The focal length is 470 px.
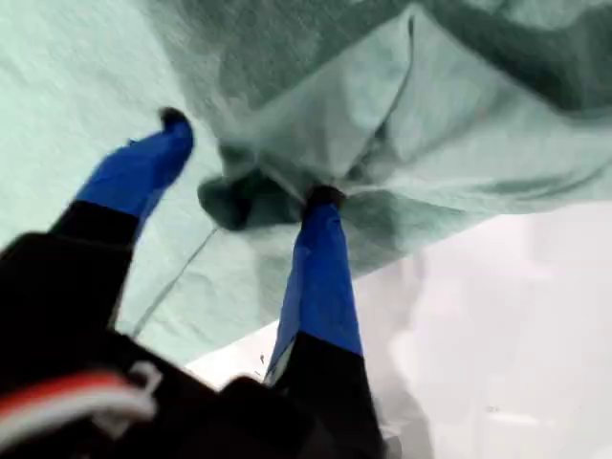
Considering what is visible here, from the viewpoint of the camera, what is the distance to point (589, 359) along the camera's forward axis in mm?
187

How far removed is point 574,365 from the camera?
192 mm

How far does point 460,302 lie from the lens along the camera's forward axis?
195 millimetres

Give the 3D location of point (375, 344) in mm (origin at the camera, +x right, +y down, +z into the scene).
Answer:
(36, 57, 233)

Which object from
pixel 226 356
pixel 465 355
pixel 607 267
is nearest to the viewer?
pixel 607 267

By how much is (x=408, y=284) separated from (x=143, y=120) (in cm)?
13.1

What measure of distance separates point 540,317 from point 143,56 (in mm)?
182

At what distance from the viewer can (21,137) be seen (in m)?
0.222

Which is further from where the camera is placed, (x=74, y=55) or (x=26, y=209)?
(x=26, y=209)

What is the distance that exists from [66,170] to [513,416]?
245 millimetres

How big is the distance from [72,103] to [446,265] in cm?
17.0

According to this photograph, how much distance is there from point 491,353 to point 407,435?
0.319 feet

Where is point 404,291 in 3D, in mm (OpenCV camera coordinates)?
(44, 27, 204)

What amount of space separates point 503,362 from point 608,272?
0.067 m

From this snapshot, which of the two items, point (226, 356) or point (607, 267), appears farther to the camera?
point (226, 356)

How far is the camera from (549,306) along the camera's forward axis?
178 mm

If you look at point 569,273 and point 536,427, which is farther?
point 536,427

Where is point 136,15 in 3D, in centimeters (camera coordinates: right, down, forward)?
(-5.9, -7.6, 16.9)

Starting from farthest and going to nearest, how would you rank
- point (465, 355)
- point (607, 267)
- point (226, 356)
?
point (226, 356) > point (465, 355) > point (607, 267)

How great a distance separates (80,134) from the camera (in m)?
0.212

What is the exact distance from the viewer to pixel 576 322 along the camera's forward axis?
17.8cm

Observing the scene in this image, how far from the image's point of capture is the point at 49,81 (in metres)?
0.197

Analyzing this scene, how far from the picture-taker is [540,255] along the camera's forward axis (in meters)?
0.166
